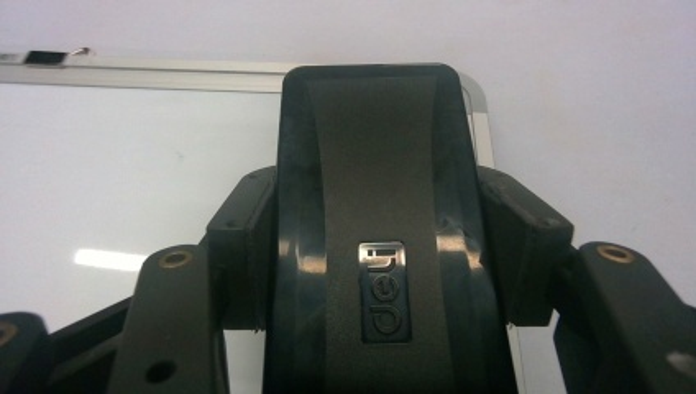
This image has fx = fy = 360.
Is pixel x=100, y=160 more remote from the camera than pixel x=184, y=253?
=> yes
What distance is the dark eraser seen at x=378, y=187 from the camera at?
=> ~0.082 m
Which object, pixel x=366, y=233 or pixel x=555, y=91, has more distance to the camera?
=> pixel x=555, y=91
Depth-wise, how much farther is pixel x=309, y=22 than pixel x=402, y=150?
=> ~0.110 m
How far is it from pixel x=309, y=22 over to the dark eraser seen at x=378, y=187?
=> ~0.150 m
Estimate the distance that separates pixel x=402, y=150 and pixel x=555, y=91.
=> ~0.132 m
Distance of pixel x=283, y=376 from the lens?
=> ~0.069 m
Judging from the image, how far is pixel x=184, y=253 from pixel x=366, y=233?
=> ~0.037 m
